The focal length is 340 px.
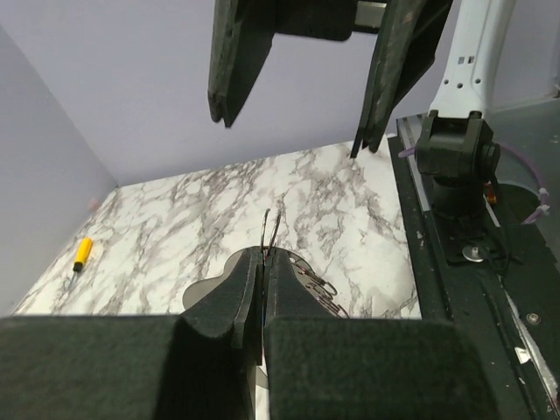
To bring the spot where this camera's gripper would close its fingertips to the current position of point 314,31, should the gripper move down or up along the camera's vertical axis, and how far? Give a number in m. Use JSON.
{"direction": "up", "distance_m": 0.108}

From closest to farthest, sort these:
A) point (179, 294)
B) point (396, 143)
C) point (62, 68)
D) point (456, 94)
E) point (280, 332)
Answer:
1. point (280, 332)
2. point (456, 94)
3. point (179, 294)
4. point (396, 143)
5. point (62, 68)

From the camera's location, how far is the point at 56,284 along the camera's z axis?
0.655 metres

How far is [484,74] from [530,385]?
12.67 inches

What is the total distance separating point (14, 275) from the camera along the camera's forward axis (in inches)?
25.83

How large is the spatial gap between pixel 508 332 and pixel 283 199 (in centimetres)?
40.3

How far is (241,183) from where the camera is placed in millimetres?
738

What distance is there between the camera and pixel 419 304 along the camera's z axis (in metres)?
0.407

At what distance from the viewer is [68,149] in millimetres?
809

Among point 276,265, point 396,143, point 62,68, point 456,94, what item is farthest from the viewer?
point 62,68

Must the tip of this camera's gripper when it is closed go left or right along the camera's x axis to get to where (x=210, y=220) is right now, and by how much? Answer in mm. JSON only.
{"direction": "left", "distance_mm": 133}

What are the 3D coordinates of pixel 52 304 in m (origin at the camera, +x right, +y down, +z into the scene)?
(-0.415, 0.163, 0.610)

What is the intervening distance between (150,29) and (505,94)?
0.705 metres

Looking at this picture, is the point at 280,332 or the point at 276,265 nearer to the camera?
the point at 280,332

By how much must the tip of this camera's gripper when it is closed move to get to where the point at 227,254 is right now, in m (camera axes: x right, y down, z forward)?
(-0.085, 0.048, 0.423)

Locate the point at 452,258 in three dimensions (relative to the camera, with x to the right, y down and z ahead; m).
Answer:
(0.214, 0.056, 0.430)

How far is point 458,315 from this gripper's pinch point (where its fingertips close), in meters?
0.322

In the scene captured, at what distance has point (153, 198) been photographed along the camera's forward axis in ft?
2.640

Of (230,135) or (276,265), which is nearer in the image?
(276,265)

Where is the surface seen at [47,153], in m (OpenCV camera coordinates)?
(-0.523, -0.135, 0.755)

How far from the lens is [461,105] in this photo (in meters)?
0.393

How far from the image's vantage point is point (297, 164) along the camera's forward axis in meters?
0.729

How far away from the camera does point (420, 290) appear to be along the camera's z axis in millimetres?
421

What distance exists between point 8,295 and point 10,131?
323 millimetres

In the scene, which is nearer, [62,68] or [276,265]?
[276,265]

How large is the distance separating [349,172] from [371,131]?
549mm

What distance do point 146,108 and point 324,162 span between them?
1.408 ft
